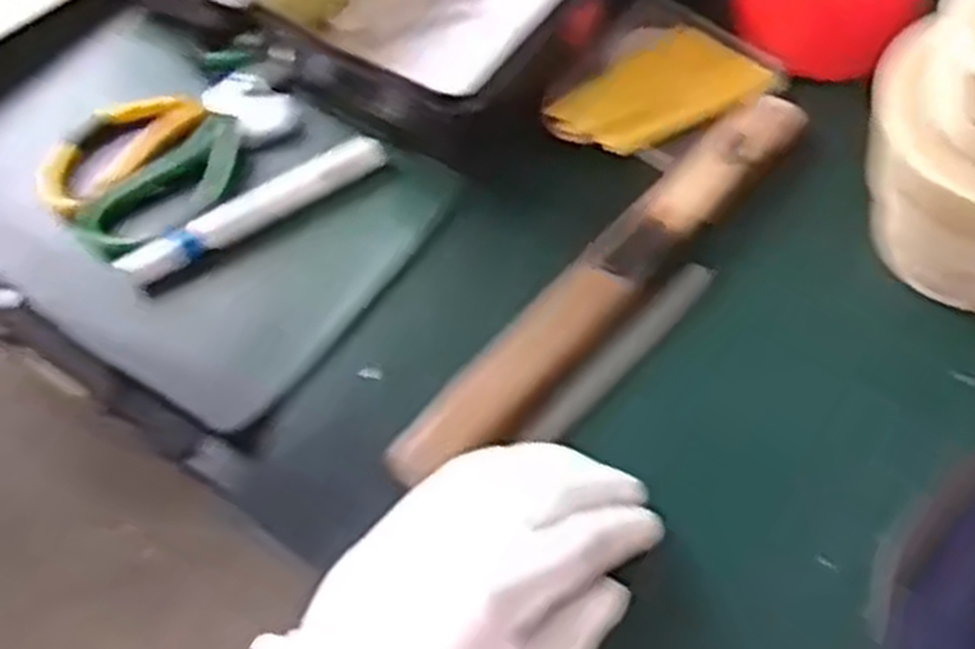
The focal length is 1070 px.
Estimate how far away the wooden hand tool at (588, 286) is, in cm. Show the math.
Edge pixels: (795, 103), (413, 485)
True size parallel to the image plane: about 26.7 cm
Apparent size = sqrt((795 - 413)^2 + (485 - 103)^2) = 540 px
Depth = focal length * true size / apparent size = 1070 * 26.7 / 540 = 52.9 cm
